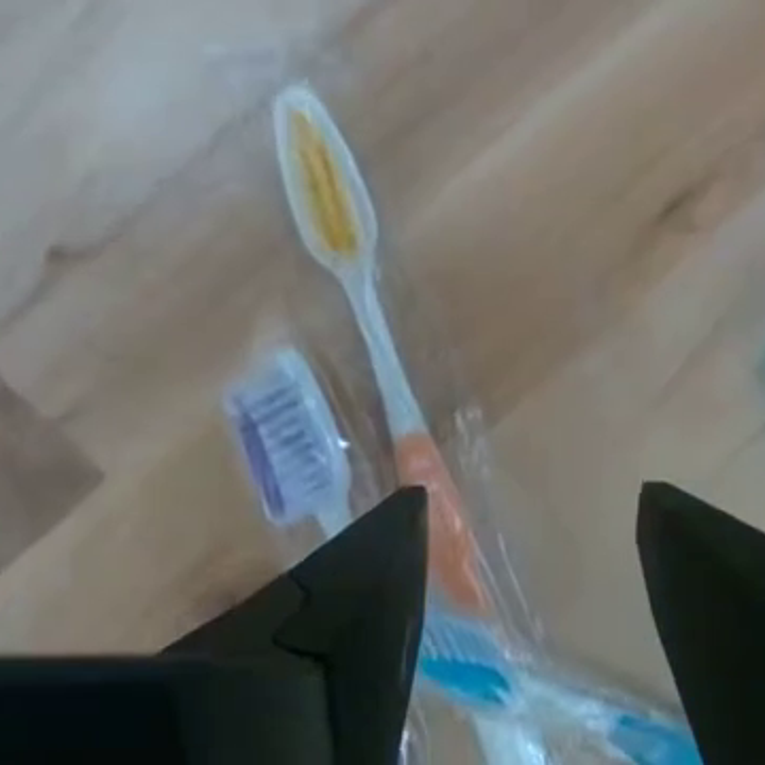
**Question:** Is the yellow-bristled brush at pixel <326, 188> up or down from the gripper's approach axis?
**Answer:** up

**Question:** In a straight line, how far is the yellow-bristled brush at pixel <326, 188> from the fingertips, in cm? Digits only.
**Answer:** 7.2

